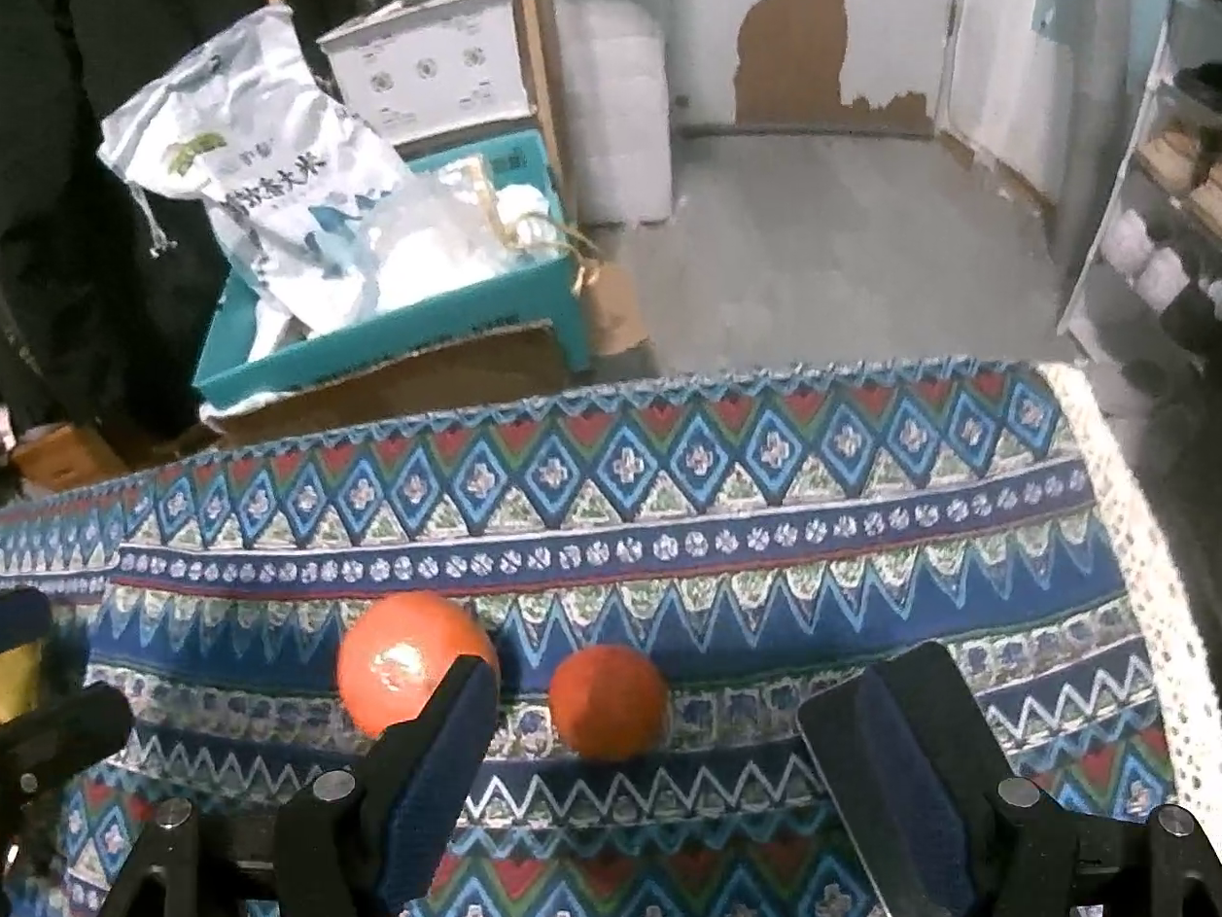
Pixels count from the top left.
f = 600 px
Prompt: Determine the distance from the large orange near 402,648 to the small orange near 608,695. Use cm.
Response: roughly 8.0 cm

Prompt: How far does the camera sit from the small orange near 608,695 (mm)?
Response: roughly 210 mm

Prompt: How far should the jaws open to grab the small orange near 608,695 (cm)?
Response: roughly 4.4 cm

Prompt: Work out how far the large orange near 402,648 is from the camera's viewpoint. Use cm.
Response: roughly 20.9 cm

